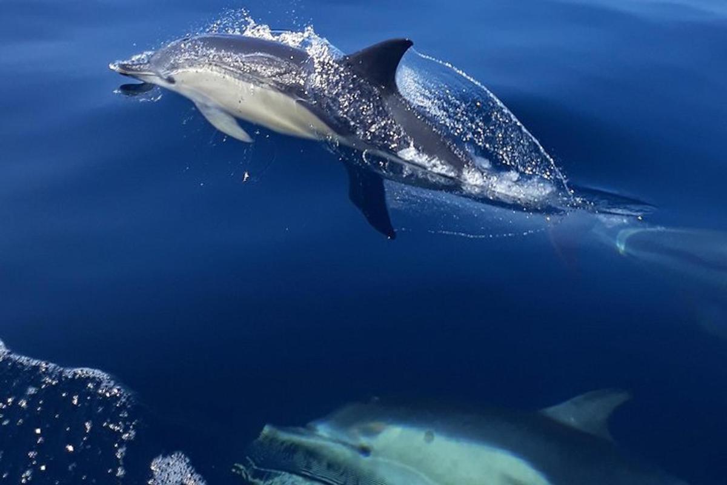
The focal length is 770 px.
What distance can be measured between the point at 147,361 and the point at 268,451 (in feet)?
3.81

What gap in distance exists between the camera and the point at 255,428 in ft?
15.2

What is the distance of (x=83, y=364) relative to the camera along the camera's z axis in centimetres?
507

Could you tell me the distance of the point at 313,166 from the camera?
749cm

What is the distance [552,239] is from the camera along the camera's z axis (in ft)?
21.6

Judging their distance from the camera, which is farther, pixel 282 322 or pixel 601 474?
pixel 282 322

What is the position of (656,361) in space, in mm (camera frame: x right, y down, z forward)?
(2022, 822, 5336)

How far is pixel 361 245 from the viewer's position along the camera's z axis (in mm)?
6332

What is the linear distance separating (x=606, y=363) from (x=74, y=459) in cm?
344

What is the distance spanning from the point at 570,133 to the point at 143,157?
4.42 meters

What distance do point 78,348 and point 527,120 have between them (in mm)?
5277

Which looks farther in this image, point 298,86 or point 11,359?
point 298,86

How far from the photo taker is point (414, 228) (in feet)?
21.6

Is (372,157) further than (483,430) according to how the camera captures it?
Yes

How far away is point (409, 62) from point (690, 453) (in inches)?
247

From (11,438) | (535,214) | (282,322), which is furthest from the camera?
(535,214)

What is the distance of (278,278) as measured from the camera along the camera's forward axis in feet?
19.4

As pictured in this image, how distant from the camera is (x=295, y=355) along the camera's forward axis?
205 inches

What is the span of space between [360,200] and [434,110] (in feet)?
5.80

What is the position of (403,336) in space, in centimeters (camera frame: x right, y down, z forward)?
(28, 66, 539)

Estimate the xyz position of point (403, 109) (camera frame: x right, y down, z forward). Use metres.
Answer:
(0.39, -1.32, 7.66)

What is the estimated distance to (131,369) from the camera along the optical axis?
16.5 feet

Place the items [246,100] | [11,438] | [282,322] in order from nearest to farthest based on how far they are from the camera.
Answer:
[11,438], [282,322], [246,100]
